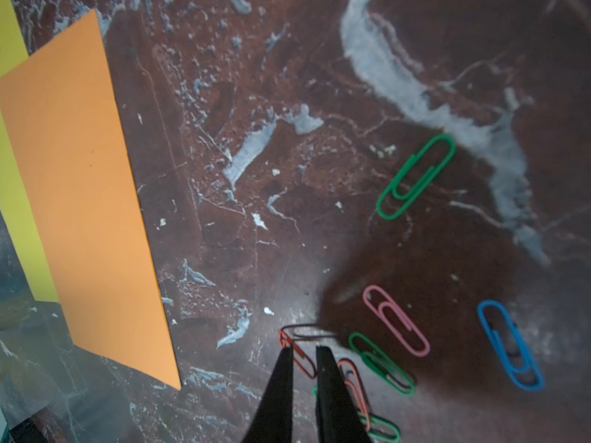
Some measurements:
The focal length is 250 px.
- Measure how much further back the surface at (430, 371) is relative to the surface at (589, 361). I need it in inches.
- Looks like 0.8 inches.
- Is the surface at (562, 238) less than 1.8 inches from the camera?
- no
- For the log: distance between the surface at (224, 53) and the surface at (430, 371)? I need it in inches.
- About 5.3 inches apart.
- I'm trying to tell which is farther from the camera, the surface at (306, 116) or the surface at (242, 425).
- The surface at (242, 425), I'd say.
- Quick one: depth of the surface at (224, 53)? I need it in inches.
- I'd estimate 3.9 inches.
